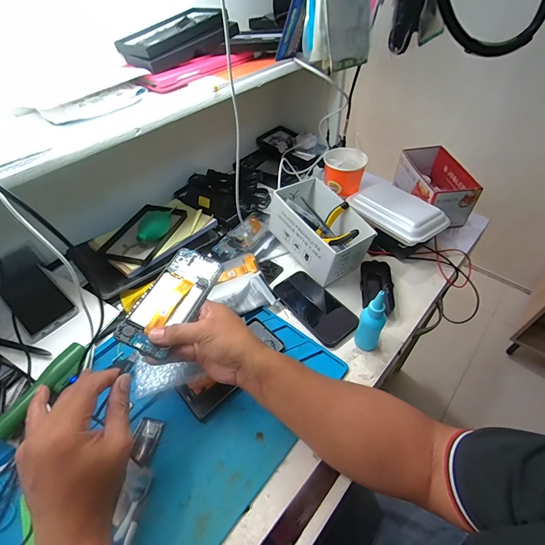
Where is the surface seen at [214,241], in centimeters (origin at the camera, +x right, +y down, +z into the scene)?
(-12.0, -6.3, 64.6)

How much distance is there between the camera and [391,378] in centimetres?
118.9

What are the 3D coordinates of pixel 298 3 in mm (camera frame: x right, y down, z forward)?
(35, -366, 426)

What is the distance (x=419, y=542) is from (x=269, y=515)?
0.277 m

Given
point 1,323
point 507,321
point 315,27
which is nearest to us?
point 315,27

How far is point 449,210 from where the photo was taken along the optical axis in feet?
2.045

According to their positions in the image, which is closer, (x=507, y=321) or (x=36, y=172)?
(x=36, y=172)

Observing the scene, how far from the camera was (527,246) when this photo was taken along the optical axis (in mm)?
1320

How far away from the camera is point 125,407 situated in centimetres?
32.7

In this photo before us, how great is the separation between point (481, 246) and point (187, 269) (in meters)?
1.434

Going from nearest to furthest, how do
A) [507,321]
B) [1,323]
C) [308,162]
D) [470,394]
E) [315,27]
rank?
[315,27] < [1,323] < [308,162] < [470,394] < [507,321]

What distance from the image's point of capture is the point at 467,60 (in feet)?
1.788

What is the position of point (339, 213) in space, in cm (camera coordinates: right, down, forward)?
(12.3, -10.8, 57.2)

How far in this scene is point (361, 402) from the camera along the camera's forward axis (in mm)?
365

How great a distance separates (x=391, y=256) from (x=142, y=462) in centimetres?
52.3

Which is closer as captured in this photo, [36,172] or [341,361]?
[36,172]

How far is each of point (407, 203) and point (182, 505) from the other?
58.7 centimetres

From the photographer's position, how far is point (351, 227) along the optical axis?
0.571m

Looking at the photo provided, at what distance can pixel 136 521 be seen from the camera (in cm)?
35.6

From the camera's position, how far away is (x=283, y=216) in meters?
0.582

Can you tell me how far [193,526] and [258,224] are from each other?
0.511 meters

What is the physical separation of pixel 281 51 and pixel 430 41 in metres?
0.318
